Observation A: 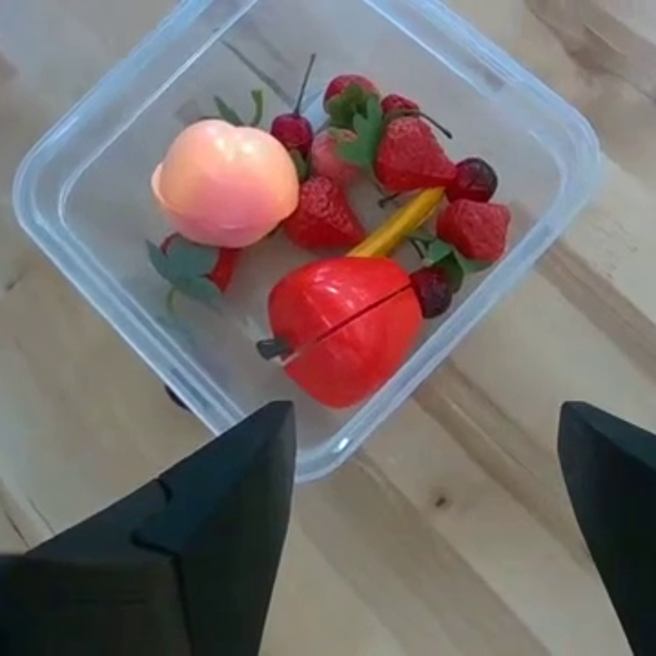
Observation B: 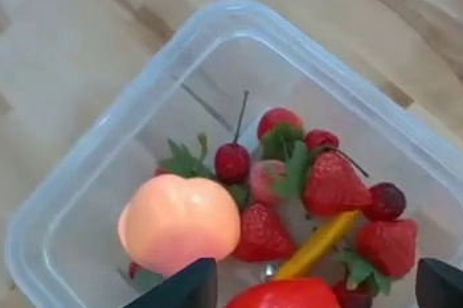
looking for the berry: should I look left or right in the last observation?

Right

